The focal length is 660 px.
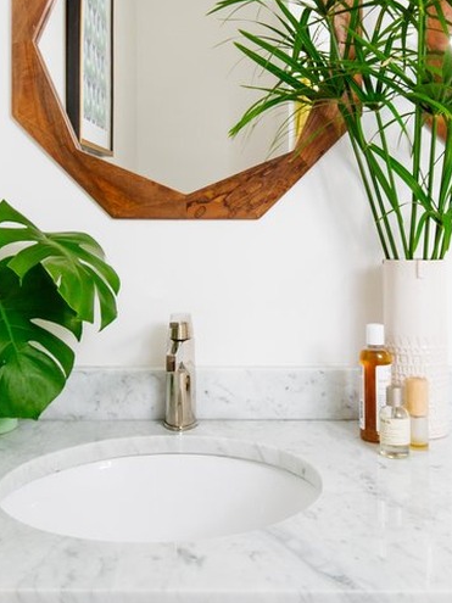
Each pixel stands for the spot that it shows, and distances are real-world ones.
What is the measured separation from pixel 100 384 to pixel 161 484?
0.80 ft

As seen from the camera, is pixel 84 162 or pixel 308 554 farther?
pixel 84 162

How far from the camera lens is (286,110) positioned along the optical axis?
1291 mm

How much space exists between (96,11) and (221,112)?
0.33 meters

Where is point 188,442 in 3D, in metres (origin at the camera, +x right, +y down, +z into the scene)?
(-0.06, 0.25, 1.19)

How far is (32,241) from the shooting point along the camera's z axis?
127 centimetres

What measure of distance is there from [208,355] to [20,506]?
0.46m

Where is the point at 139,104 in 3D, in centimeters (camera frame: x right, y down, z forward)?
(-17, -39, 131)

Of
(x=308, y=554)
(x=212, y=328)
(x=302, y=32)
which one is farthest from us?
(x=212, y=328)

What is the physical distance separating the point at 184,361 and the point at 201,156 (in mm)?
404

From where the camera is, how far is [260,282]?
1328 millimetres

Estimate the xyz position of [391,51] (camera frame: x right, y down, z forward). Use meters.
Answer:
(0.29, -0.44, 1.14)

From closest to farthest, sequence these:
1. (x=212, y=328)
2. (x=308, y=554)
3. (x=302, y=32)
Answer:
1. (x=308, y=554)
2. (x=302, y=32)
3. (x=212, y=328)

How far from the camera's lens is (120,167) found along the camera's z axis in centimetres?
132

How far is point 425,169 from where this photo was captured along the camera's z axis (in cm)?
130

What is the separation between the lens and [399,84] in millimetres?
1155

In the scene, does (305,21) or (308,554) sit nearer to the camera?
(308,554)

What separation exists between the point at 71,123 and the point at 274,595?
0.98m

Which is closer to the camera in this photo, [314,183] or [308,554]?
[308,554]

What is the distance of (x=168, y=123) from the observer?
1306mm

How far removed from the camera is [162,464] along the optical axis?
1.18 m

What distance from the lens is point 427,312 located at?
115 centimetres

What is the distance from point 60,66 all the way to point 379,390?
0.88 m
